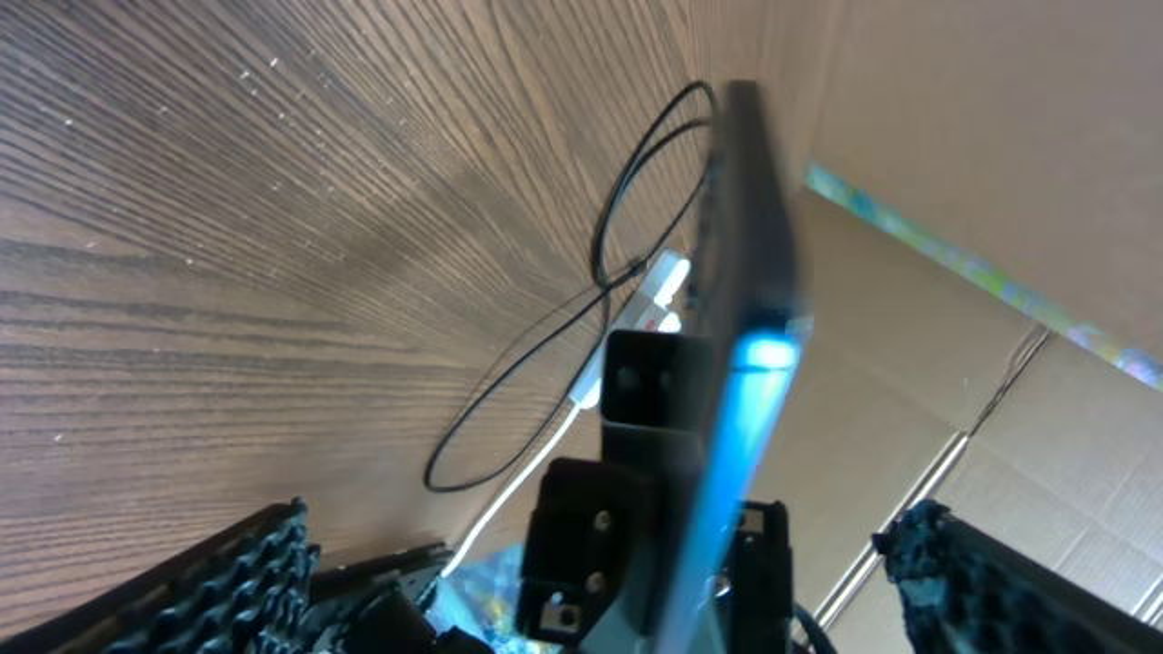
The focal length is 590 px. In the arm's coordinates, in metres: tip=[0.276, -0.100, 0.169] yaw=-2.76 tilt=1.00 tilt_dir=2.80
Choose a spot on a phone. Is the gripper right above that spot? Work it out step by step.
Phone: at (749, 237)
Going straight down, the gripper lands at: (55, 58)
Offset right in the picture ≈ 0.041 m
Offset up in the picture ≈ 0.034 m (as if seen from straight overhead; perspective puts the point's pixel below the landing spot)
Picture right, in the arm's axes = (cos(yaw), sin(yaw)) = (cos(-2.76), sin(-2.76)) = (-0.928, -0.372)
Picture up, in the arm's axes = (-sin(yaw), cos(yaw)) = (0.372, -0.928)
Move = offset right × picture right + offset up × picture up = 0.041 × (-0.928, -0.372) + 0.034 × (0.372, -0.928) = (-0.025, -0.047) m
Goal = tip + move = (0.276, -0.100) + (-0.025, -0.047) = (0.251, -0.147) m
Length of the move = √((-0.025)² + (-0.047)²) = 0.053 m
Lined up (within 0.02 m)? 0.053 ≥ 0.02, so no
